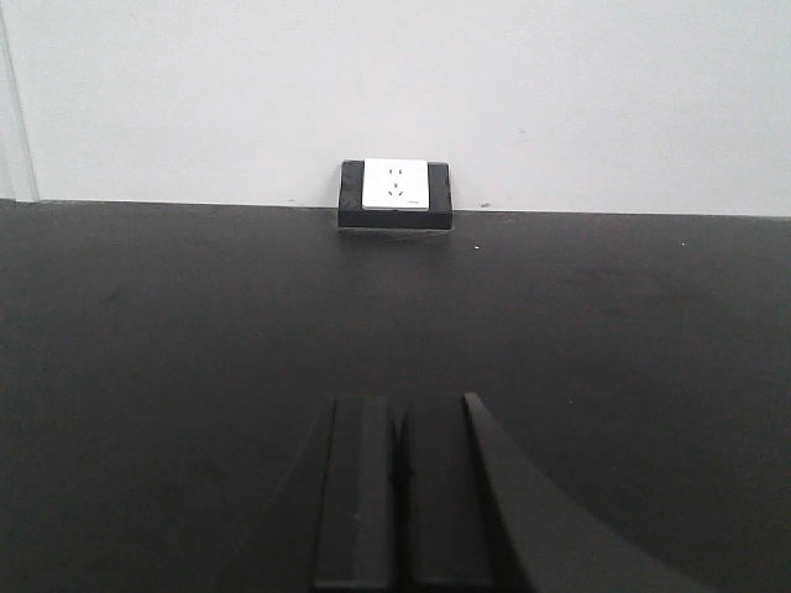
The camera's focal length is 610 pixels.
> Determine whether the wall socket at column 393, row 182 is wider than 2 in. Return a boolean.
True
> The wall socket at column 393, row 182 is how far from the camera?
Depth: 805 mm.
